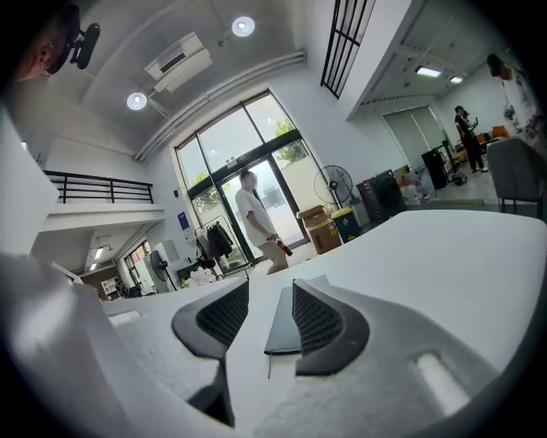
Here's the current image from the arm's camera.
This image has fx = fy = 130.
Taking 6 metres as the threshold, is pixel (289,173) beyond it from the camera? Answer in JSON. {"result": false}
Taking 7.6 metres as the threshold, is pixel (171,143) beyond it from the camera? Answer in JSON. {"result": false}
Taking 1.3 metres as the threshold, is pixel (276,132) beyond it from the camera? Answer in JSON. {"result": true}
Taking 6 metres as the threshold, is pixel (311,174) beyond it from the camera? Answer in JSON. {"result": false}
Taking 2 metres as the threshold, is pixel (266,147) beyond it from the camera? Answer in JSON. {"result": true}
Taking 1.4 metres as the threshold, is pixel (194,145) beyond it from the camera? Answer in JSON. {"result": true}
